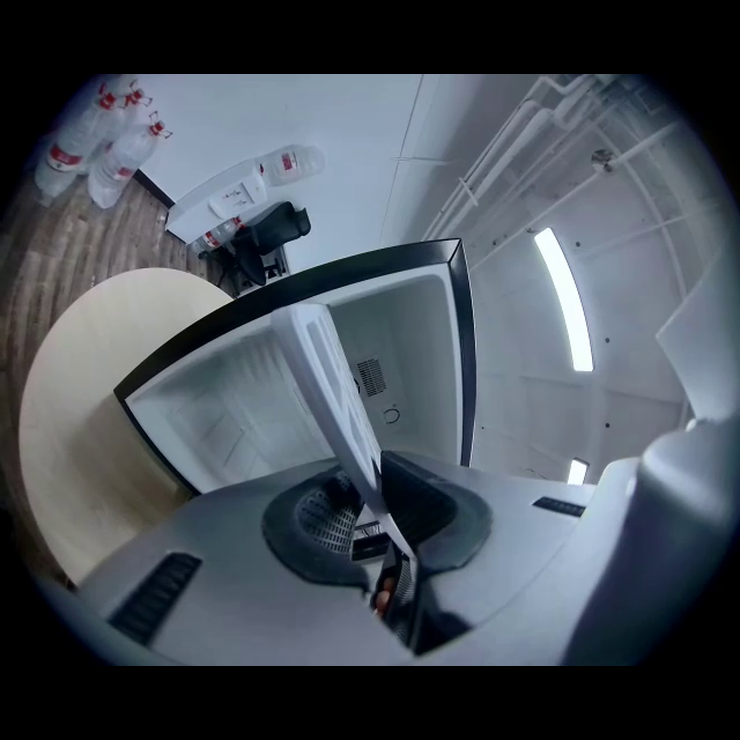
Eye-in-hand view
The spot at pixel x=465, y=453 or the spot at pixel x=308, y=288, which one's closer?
The spot at pixel x=308, y=288
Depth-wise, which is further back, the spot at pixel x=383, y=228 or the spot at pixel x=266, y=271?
The spot at pixel x=383, y=228
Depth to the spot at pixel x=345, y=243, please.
2.2 meters
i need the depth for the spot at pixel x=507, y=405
2.6 meters
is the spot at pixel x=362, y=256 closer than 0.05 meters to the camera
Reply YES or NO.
NO
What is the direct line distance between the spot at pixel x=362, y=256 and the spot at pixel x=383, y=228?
2.8 meters
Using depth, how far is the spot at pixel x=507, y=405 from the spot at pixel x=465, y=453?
3.3 meters
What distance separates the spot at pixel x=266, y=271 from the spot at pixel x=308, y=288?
2.3 meters
